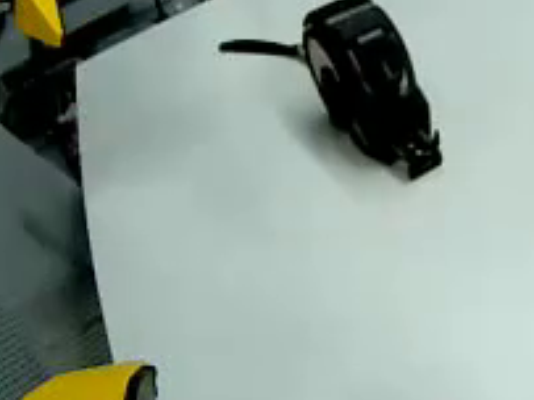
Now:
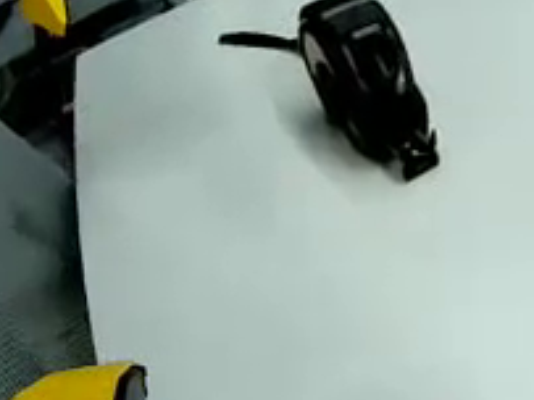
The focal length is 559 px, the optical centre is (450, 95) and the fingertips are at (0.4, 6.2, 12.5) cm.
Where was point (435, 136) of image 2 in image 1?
[438, 136]
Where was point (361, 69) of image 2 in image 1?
[366, 73]
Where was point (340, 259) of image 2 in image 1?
[349, 256]
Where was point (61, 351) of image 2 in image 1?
[75, 353]
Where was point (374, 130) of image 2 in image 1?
[378, 131]
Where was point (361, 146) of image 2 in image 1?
[366, 147]
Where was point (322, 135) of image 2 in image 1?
[327, 137]
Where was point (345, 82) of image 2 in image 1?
[350, 86]
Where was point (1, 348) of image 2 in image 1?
[14, 354]
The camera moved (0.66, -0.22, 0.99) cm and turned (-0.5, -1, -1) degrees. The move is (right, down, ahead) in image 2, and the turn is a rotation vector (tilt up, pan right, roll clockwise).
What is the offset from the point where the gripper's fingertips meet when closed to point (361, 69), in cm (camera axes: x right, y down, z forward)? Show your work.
In image 1: (366, 73)
Lens distortion: small
Without the rotation = (366, 73) rotated by (0.5, 1, 1) degrees = (376, 67)
Shift in x = 376 - 361 = 15 px
Pixels from centre = 376 - 450 = -74 px
Depth = (focal length × move right - pixels from centre × move ahead) / shift = (559 × 0.66 - (-74) × 0.99) / 15 = (368.94 - (-73.26)) / 15 = 442.2 / 15 = 29.5 cm
Right of the camera = (x - centre x) × depth / focal length = (361 - 450) × 29.5 / 559 = -4.7 cm
Down from the camera = (y - centre y) × depth / focal length = (69 - 95) × 29.5 / 559 = -1.4 cm
Offset = (right, down, depth) - fingertips = (-4.7, -1.4, 29.5) - (0.4, 6.2, 12.5) = (-5.1, -7.6, 17.0) cm
Is that point where the fingertips would close? no
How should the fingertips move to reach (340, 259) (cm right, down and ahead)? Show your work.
In image 1: (349, 256)
Lens distortion: small
Without the rotation = (349, 256) rotated by (0.5, 1, 1) degrees = (357, 249)
Shift in x = 357 - 340 = 17 px
Pixels from centre = 357 - 450 = -93 px
Depth = (focal length × move right - pixels from centre × move ahead) / shift = (559 × 0.66 - (-93) × 0.99) / 17 = (368.94 - (-92.07)) / 17 = 461.01 / 17 = 27.1 cm
Right of the camera ≈ -5.6 cm
Down from the camera ≈ 8.3 cm
Offset = (right, down, depth) - fingertips = (-5.6, 8.3, 27.1) - (0.4, 6.2, 12.5) = (-6.0, 2.1, 14.6) cm
Is that point where the fingertips would close? no
